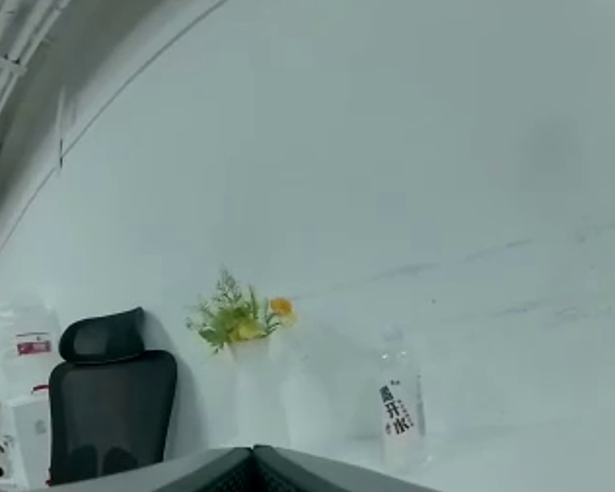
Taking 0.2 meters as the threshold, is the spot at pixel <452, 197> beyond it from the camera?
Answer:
yes
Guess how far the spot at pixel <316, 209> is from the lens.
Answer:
It's 64.5 centimeters away.
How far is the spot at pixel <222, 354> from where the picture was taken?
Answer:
I'd estimate 67.4 centimeters.
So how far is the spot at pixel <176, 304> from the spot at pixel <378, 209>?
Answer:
Close to 58.7 centimeters.
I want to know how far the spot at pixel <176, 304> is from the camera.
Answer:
Roughly 76.6 centimeters from the viewpoint.
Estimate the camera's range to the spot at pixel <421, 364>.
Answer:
Depth: 50.1 centimeters.
